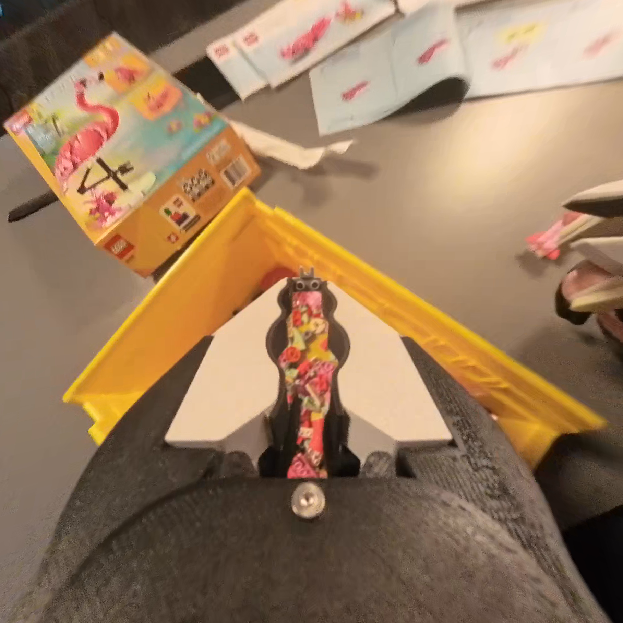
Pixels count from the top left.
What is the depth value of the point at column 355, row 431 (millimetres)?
About 70 mm.
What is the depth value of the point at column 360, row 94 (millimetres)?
About 354 mm.
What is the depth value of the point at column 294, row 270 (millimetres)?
About 296 mm.
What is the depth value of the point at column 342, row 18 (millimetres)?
About 387 mm.
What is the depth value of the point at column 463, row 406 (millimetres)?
About 72 mm.
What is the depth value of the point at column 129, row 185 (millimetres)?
About 294 mm.
